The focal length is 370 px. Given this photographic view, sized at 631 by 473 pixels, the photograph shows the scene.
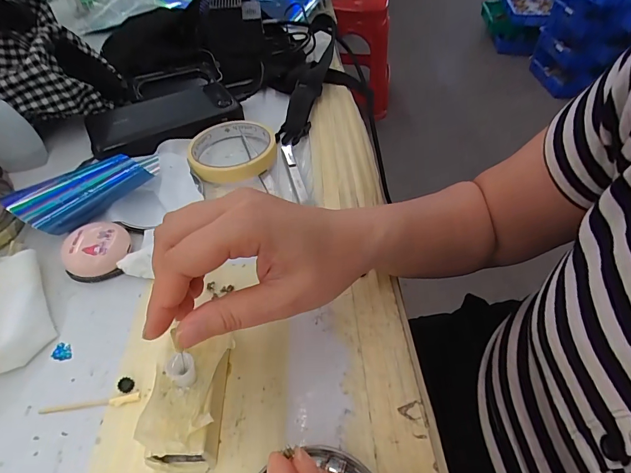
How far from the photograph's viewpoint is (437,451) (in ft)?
0.709

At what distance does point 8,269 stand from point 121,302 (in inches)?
3.28

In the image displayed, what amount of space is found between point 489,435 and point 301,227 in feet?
0.857

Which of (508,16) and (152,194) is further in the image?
(508,16)

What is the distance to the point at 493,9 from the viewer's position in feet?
7.447

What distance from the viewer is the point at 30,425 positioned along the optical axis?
222 mm

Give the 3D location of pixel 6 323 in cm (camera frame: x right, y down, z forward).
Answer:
(-20.5, 5.8, 24.7)

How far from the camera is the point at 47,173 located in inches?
15.45

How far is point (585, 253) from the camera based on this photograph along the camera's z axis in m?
0.222

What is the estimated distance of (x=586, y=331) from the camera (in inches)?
8.34

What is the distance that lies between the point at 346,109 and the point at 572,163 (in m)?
0.265

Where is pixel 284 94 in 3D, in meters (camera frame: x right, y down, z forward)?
(-0.039, -0.181, 0.472)

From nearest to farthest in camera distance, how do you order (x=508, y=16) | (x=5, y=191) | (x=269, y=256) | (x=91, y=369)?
(x=269, y=256)
(x=91, y=369)
(x=5, y=191)
(x=508, y=16)

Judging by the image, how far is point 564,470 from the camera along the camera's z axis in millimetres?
262

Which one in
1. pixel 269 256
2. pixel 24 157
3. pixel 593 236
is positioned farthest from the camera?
pixel 24 157

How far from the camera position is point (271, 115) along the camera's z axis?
468 millimetres

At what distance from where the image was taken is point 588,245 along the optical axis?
0.729ft

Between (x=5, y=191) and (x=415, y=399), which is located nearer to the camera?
(x=415, y=399)

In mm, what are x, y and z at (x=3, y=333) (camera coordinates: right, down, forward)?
(-204, 63, 242)

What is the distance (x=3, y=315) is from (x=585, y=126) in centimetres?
40.1

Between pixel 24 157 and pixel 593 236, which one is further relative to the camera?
pixel 24 157

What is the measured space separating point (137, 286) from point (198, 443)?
0.458 feet

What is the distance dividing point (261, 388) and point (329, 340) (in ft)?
0.180
